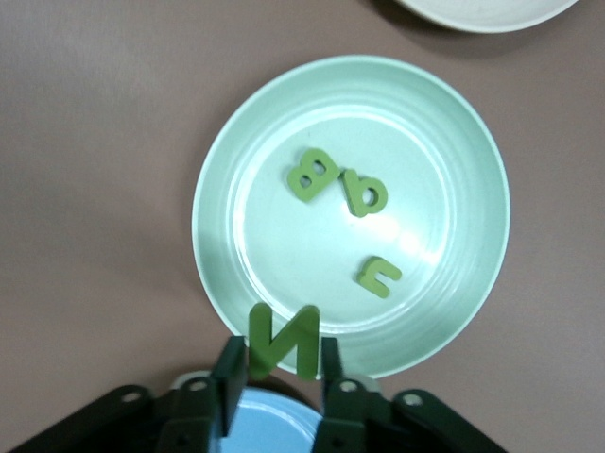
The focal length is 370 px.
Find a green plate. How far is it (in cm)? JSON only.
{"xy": [213, 189], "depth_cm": 20.8}
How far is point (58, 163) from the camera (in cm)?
21.3
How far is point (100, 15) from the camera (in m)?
0.205
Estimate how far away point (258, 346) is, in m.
0.155
